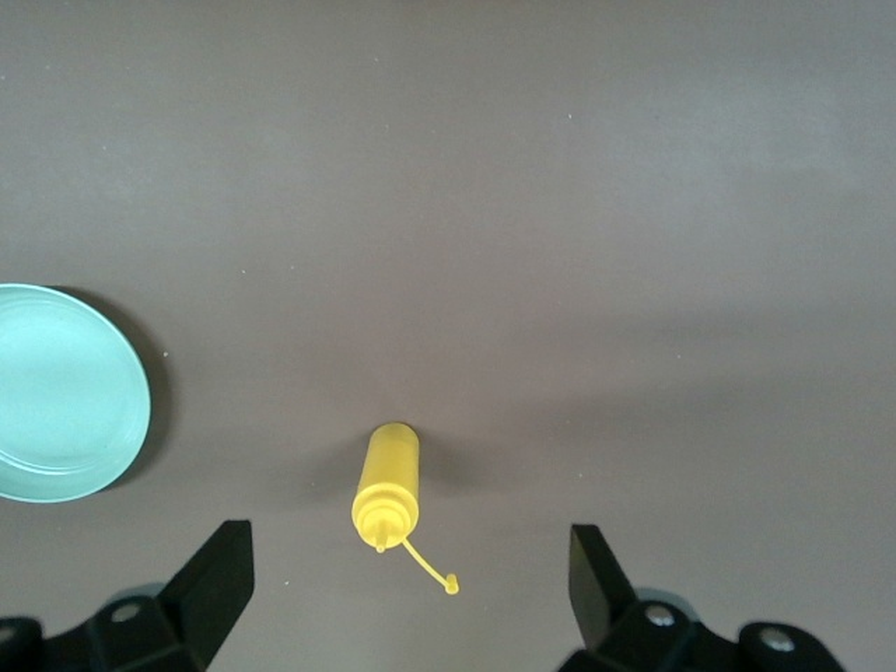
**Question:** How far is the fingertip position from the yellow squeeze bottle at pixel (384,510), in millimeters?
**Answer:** Looks like 219 millimeters.

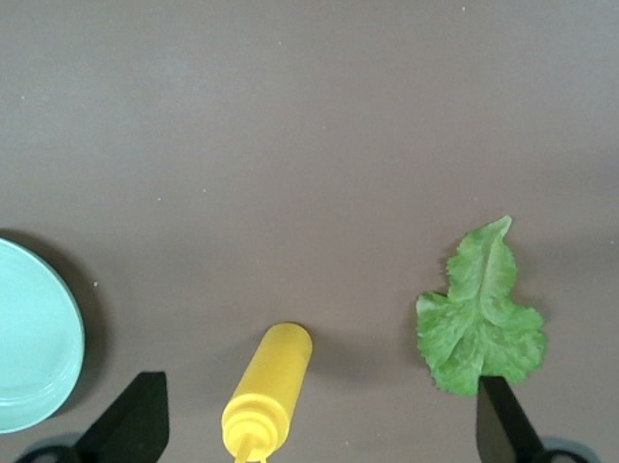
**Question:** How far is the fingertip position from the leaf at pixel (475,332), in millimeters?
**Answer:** Looks like 341 millimeters.

